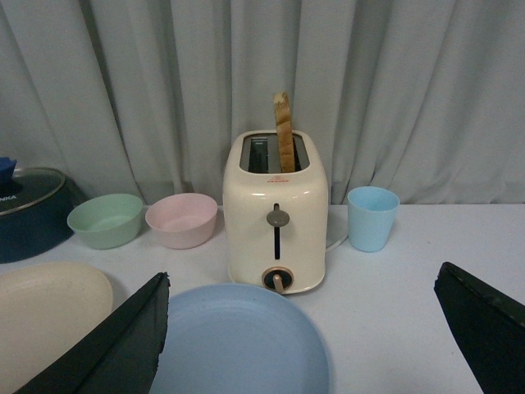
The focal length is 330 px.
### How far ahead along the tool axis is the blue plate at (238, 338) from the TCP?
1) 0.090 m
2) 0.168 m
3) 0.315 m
2)

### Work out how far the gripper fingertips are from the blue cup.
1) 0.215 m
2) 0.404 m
2)

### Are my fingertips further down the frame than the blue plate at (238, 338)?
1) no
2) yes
1)

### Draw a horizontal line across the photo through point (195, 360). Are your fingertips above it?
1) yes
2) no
1)

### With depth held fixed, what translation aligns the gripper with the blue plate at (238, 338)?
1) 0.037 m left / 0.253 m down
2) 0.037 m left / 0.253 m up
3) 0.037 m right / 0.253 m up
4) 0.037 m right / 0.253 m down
1)

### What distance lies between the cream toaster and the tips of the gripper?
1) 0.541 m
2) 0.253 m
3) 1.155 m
2)

